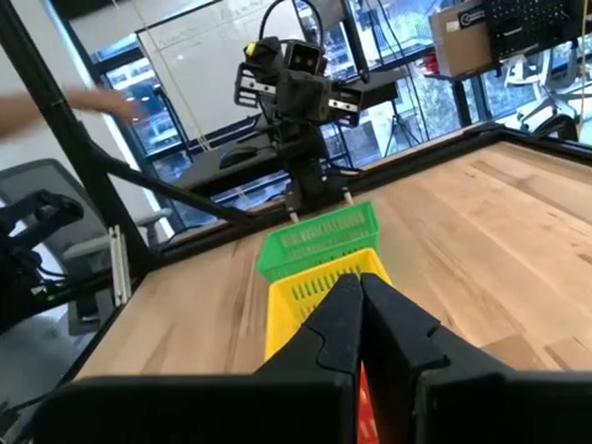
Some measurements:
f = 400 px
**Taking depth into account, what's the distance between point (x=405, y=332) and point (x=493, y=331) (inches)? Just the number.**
11.6

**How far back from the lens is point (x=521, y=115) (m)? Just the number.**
3.330

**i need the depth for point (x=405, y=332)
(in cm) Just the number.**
7.0

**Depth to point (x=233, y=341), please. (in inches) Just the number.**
17.9

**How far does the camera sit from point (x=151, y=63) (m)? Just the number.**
3.114

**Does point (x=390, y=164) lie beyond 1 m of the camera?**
no

